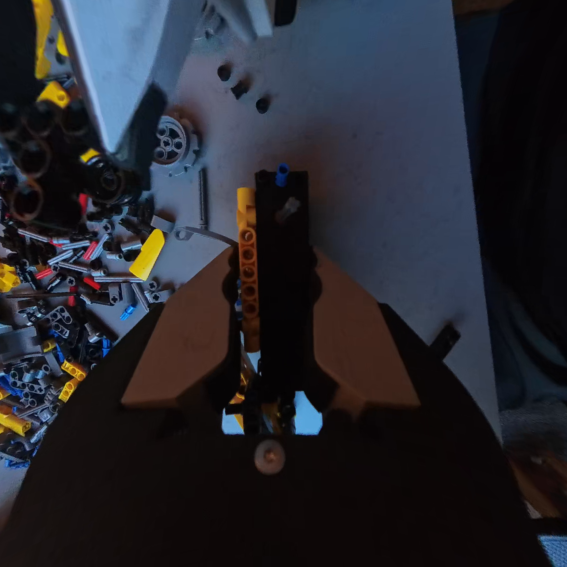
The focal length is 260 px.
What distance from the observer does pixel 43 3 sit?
0.489ft

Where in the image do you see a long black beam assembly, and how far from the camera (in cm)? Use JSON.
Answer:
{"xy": [283, 249], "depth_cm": 12.1}

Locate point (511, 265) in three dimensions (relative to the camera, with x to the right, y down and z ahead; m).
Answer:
(0.202, -0.017, 0.241)

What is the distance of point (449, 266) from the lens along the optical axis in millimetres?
174

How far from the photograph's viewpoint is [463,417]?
63 mm

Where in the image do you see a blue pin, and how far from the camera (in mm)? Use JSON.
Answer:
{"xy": [282, 172], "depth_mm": 114}

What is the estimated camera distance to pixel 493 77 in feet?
0.739

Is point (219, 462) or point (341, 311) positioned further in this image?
point (341, 311)

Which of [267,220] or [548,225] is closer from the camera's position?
[267,220]

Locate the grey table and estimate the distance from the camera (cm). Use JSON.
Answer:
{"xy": [383, 165], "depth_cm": 16.6}

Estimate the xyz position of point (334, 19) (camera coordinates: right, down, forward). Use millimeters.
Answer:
(30, -159, 153)

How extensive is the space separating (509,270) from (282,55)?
256 millimetres

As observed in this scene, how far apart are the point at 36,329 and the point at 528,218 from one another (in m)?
0.396

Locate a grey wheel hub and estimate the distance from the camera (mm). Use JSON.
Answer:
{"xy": [170, 145], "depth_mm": 162}

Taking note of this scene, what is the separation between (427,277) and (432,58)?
0.131 meters

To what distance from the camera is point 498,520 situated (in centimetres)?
4.9

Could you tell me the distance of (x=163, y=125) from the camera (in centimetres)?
16.1

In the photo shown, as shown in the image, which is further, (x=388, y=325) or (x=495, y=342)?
(x=495, y=342)

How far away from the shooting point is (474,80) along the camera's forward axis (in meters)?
0.231

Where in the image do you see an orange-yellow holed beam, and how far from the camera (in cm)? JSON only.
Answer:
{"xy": [248, 273], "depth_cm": 11.8}

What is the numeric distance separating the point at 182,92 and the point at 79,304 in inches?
6.77

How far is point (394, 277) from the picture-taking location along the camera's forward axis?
17.9 centimetres
